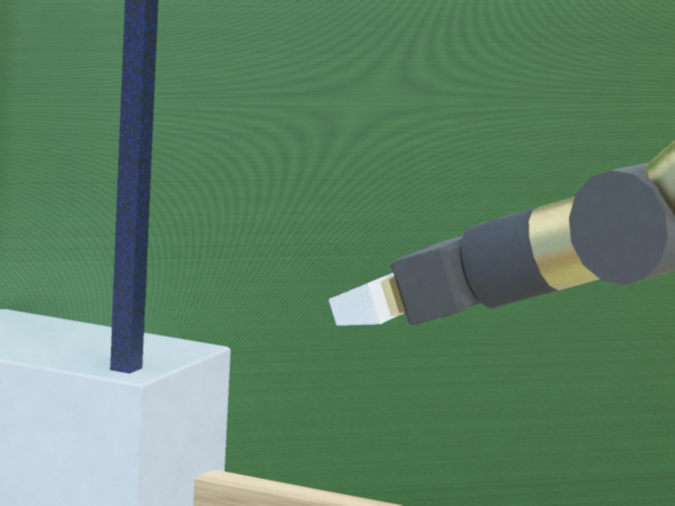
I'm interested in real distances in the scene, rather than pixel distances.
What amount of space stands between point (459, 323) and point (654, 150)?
47.0cm

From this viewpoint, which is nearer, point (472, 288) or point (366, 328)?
point (472, 288)

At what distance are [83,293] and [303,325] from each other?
0.399 m

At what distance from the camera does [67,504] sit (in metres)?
4.199

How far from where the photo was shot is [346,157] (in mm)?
4683

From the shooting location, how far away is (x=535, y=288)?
1716 mm

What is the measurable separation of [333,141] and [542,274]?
2.974m

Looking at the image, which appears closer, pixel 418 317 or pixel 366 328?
pixel 418 317

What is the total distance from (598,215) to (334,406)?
312.2 cm

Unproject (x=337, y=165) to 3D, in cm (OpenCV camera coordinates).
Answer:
(-0.1, -14.9, 468.1)

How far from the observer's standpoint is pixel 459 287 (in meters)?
1.717

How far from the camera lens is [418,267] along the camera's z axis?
1.721 metres

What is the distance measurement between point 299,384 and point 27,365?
2.265 ft

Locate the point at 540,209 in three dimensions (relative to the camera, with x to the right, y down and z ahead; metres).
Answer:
(0.127, -0.027, 1.715)

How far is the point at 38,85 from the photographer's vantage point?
4.469 meters

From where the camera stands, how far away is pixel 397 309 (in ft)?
5.664

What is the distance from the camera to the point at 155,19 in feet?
13.401

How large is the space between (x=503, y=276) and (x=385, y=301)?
7.7 centimetres

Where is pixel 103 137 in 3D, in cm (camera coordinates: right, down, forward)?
(-38.7, -19.2, 452.6)

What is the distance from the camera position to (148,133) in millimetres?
4115
